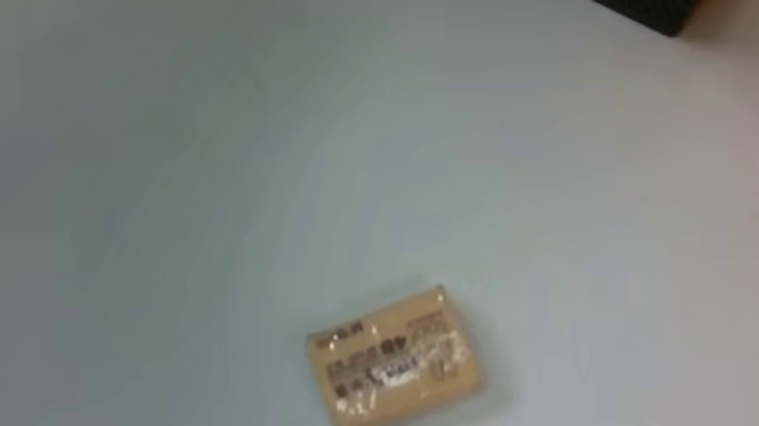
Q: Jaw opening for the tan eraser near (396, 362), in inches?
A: roughly 0.9 inches
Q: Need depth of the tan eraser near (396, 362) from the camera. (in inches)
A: roughly 8.5 inches
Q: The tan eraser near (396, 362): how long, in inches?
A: roughly 1.3 inches
